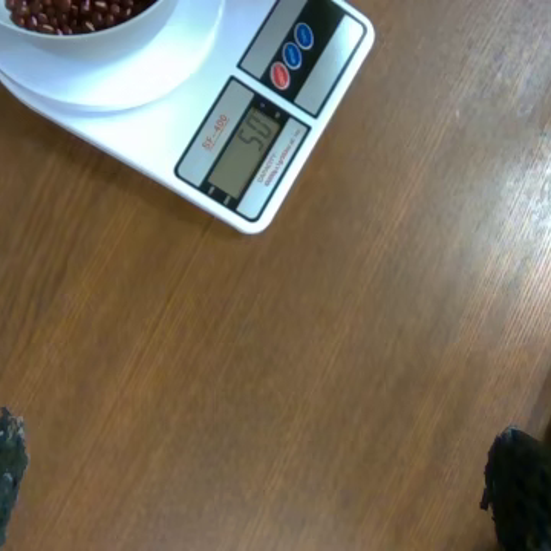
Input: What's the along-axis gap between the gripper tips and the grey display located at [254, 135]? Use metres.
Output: I'd say 0.225 m.
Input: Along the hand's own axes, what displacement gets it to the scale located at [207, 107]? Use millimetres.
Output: Move the gripper 32 mm left, 34 mm up and 226 mm forward.
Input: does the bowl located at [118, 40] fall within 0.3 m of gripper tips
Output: Yes
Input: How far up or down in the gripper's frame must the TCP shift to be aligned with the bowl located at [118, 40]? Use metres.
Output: The gripper's vertical error to the bowl located at [118, 40], expressed in its own frame, is 0.069 m up.
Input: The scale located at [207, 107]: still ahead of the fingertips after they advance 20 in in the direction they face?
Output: No
